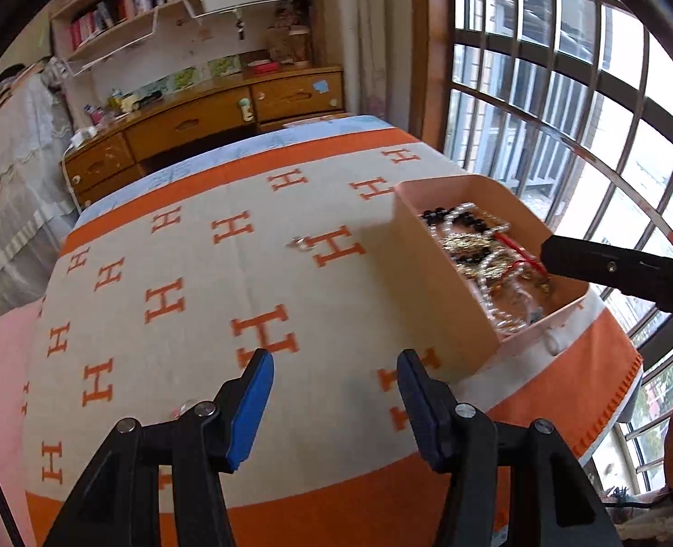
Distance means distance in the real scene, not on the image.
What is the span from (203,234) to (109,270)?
0.14 metres

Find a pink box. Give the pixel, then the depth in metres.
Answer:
(443, 286), 0.199 metres

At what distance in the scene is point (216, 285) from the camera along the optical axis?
242mm

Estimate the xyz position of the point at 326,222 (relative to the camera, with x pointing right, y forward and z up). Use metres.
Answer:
(-0.010, 0.292, 0.054)

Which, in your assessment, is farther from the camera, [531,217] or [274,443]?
[531,217]

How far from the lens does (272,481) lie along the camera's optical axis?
0.13 m

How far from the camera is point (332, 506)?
123mm

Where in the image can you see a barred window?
(584,90)

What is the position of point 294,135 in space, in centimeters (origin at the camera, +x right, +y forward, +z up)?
(-7.8, 48.1, 26.1)

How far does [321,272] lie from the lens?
0.25 m

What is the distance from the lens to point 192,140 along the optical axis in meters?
0.86

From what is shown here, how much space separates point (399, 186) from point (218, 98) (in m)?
0.89

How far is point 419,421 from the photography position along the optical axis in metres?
0.08

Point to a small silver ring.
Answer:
[302,243]

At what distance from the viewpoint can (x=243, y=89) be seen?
2.605 ft

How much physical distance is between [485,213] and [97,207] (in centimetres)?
66.0

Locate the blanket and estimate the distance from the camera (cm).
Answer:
(196, 323), 21.6 cm

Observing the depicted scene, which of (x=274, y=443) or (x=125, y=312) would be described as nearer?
(x=274, y=443)

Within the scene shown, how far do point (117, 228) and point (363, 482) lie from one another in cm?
44.6

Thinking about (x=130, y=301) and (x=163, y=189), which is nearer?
(x=130, y=301)

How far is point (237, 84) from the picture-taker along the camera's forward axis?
0.77 metres
